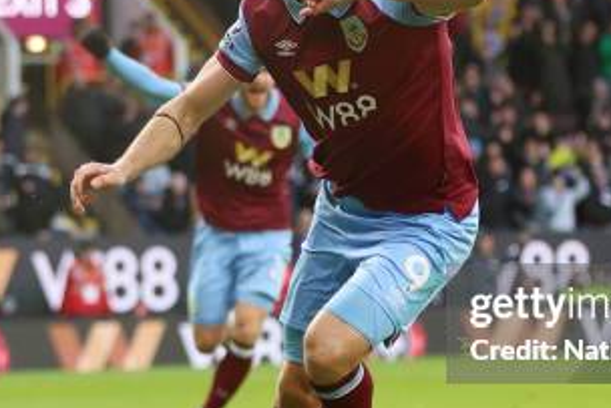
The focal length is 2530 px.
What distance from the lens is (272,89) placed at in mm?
14804

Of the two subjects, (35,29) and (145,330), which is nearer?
(145,330)

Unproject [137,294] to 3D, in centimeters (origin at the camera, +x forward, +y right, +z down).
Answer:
(2407, -160, 86)

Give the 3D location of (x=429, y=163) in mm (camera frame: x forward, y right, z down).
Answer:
(8050, 394, -128)

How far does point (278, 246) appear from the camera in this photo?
1486 cm

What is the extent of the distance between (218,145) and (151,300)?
933 cm

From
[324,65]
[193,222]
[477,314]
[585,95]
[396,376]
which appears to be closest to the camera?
[324,65]

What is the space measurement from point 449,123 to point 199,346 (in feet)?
22.6

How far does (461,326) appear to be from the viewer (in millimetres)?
12582

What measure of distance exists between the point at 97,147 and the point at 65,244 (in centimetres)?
303

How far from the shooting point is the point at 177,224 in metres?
25.2

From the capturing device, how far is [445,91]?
803 cm

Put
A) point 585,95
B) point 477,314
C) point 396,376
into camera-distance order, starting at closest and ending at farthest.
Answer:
1. point 477,314
2. point 396,376
3. point 585,95

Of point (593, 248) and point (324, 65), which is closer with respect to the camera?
point (324, 65)

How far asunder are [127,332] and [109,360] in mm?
329

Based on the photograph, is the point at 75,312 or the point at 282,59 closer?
the point at 282,59

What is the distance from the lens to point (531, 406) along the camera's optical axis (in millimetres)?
17102

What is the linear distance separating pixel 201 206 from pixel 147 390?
5.43 meters

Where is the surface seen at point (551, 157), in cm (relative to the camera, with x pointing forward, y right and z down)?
(2783, 271, -51)

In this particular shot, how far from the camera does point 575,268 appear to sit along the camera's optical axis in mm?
24959

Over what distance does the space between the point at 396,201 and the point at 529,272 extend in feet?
58.3

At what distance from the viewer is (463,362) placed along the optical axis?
11107mm

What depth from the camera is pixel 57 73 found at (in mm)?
29840
